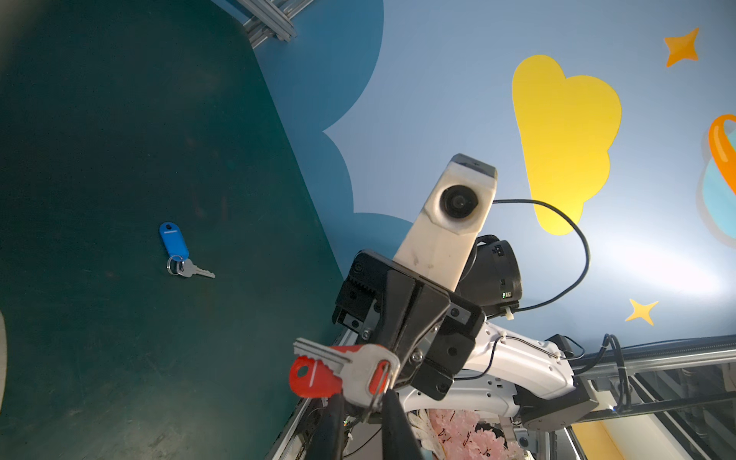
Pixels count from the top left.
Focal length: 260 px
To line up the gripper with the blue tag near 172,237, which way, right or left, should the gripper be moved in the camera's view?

Left.

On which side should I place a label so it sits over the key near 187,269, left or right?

Left.

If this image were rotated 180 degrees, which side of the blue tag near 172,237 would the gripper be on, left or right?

Left.

